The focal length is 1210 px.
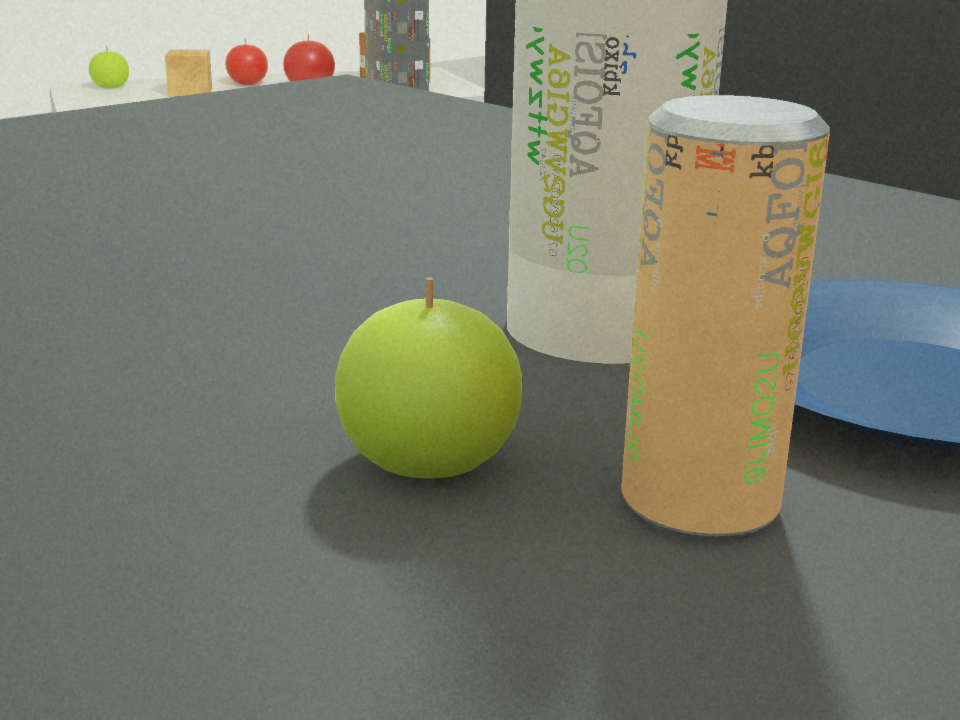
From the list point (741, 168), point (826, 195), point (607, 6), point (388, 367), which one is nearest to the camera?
point (741, 168)

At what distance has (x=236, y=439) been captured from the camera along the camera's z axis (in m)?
0.450

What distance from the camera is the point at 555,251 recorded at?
514 mm

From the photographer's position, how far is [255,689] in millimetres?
316

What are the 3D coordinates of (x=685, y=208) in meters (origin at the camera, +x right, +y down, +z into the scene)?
(0.059, -0.044, 0.350)

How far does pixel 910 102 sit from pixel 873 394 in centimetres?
60.8

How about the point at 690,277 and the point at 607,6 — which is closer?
the point at 690,277

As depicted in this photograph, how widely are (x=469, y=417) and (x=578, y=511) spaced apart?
0.049 metres

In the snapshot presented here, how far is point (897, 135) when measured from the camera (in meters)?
1.031

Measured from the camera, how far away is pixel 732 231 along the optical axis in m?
0.346

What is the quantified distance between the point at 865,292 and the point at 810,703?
296mm

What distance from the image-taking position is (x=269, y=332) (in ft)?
1.811

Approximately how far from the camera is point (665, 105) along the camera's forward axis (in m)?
0.362

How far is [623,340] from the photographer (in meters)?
0.522

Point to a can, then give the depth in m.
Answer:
(720, 310), 0.356 m

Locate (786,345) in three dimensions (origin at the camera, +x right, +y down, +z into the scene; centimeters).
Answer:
(9.3, -0.4, 36.6)

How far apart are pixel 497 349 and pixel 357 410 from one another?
5.1cm

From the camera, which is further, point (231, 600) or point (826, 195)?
point (826, 195)
